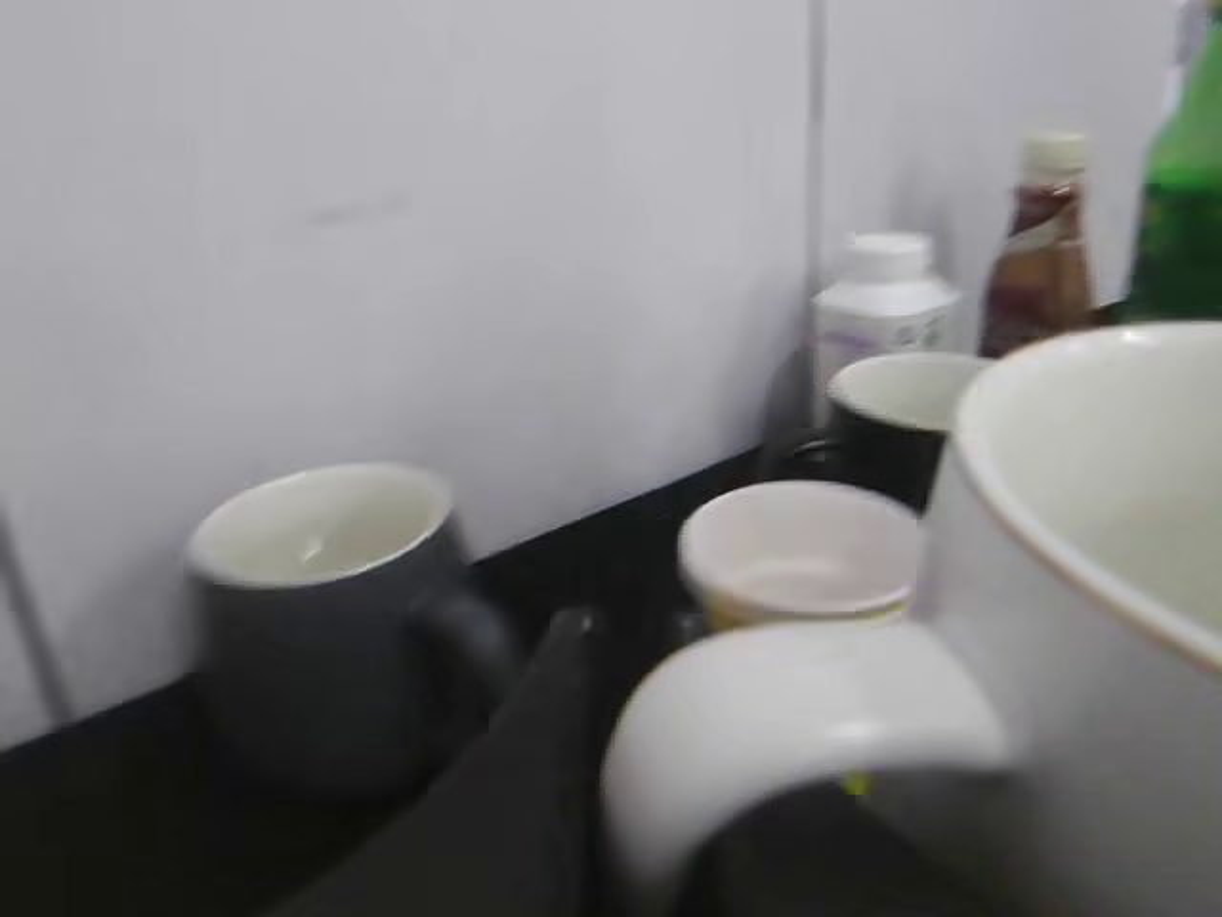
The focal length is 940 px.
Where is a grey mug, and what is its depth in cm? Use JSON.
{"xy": [325, 602], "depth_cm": 27.3}
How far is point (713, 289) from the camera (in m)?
0.49
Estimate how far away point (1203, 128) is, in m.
0.41
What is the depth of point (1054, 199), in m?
0.52
